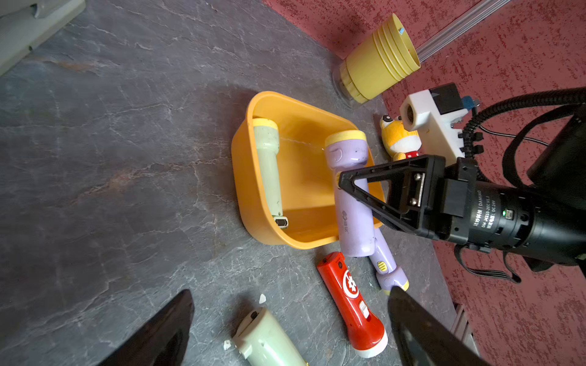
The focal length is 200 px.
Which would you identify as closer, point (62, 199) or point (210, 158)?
point (62, 199)

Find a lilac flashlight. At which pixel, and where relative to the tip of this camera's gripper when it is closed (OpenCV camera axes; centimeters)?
(352, 208), offset (6.2, -2.5, 11.0)

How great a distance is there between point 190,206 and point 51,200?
0.297 feet

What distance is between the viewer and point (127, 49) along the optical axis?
0.21 metres

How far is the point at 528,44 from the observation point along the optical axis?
51.8 cm

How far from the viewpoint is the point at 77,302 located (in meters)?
0.14

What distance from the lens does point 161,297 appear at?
16.5 centimetres

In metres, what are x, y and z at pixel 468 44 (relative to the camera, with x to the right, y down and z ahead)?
(0.521, -0.376, 0.603)

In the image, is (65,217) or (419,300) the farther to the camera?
(419,300)

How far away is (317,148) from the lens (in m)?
0.36

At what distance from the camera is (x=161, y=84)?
0.22 m

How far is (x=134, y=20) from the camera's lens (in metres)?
0.22

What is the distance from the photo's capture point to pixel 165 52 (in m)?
0.23

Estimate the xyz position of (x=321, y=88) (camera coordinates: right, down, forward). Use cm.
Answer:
(6.8, -19.0, 45.2)

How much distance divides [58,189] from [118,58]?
0.13m

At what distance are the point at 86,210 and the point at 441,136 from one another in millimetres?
310

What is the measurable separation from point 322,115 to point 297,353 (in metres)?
0.26
